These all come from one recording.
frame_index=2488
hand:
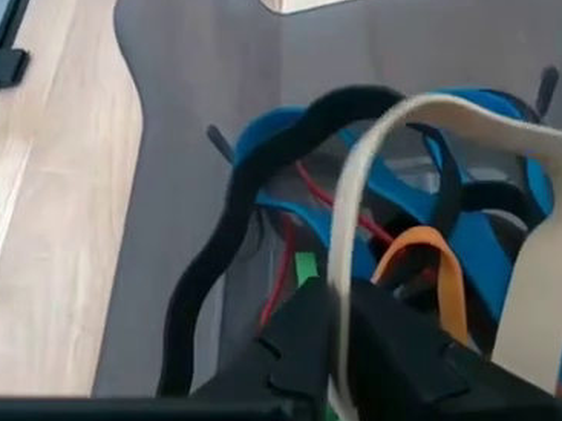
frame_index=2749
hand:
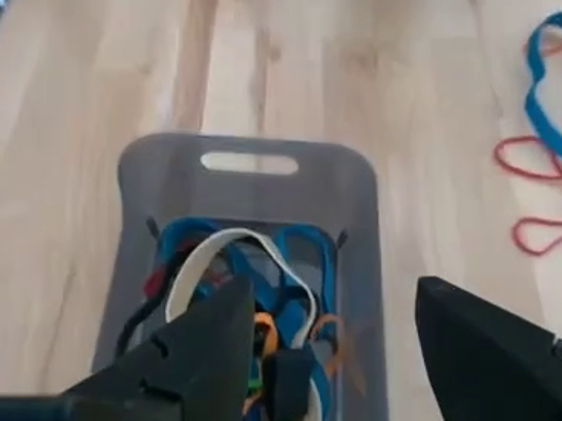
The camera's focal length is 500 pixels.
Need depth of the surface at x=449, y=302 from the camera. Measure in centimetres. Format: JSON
{"estimate_cm": 8.9}
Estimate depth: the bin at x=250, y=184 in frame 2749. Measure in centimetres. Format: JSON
{"estimate_cm": 30.1}
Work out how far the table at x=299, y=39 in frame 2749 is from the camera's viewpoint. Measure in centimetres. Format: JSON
{"estimate_cm": 42.1}
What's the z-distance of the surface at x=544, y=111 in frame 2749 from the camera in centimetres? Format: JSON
{"estimate_cm": 39.5}
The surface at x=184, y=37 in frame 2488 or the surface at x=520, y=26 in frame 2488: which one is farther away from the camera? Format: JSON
{"estimate": "surface at x=520, y=26 in frame 2488"}
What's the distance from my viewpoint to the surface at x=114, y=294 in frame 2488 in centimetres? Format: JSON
{"estimate_cm": 19.9}
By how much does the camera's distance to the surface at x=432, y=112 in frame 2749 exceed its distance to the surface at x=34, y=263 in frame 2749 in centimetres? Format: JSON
{"estimate_cm": 7.7}
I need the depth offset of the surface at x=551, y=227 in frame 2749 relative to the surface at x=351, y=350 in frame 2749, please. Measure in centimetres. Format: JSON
{"estimate_cm": 4.9}
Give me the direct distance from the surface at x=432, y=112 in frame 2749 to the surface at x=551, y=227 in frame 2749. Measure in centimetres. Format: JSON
{"estimate_cm": 12.3}
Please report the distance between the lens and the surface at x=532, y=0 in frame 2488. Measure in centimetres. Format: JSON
{"estimate_cm": 20.2}
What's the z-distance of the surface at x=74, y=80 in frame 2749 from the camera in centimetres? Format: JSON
{"estimate_cm": 38.7}
